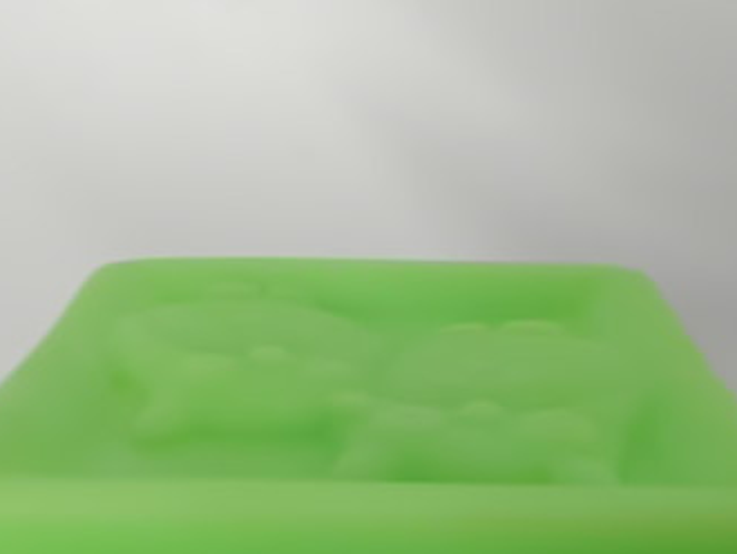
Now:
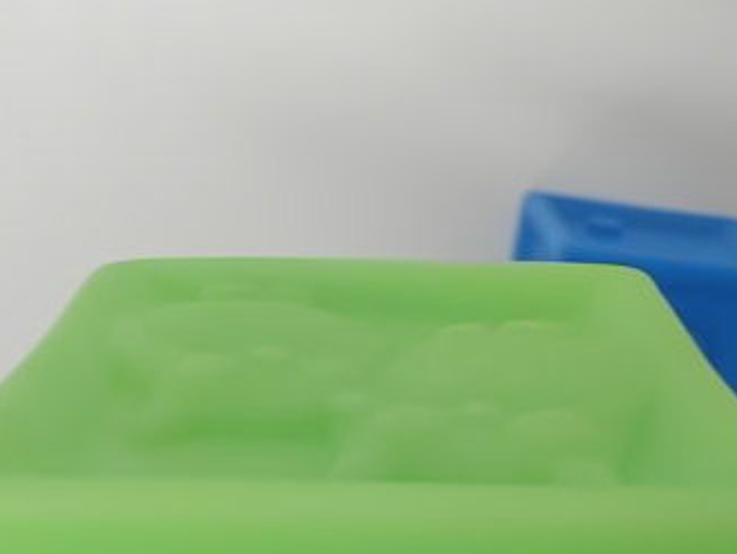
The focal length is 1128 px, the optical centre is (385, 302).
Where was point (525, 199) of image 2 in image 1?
out of view
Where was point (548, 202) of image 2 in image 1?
out of view
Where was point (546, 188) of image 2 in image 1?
out of view
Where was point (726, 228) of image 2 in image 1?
out of view
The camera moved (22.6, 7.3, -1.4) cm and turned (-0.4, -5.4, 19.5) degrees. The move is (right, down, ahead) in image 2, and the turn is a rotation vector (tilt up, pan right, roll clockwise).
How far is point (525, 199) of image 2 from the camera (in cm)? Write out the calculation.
In image 1: out of view, so can't triangulate
Depth by eye ≈ 26.9 cm
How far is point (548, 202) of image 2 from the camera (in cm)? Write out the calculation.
In image 1: out of view, so can't triangulate
Depth by eye ≈ 26.3 cm
